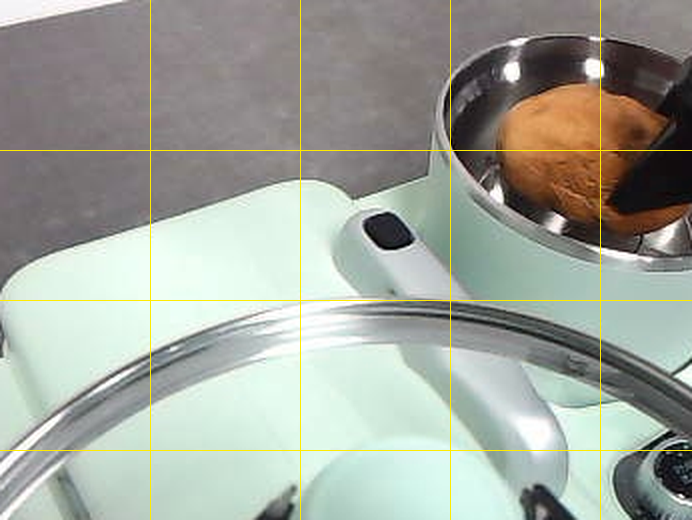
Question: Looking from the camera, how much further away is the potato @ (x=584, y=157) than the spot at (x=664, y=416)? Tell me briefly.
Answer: By about 8.7 inches.

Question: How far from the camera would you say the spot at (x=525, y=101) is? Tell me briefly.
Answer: Approximately 17.0 inches.

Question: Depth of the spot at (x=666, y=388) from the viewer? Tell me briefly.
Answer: 6.8 inches, roughly.

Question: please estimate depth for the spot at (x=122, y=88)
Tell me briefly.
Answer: Estimated at 24.6 inches.

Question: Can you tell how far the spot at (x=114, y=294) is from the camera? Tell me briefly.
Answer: Around 15.1 inches.

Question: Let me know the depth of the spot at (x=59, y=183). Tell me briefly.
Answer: Estimated at 22.0 inches.

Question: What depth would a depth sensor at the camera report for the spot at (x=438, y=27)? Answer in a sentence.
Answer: I'd estimate 27.9 inches.

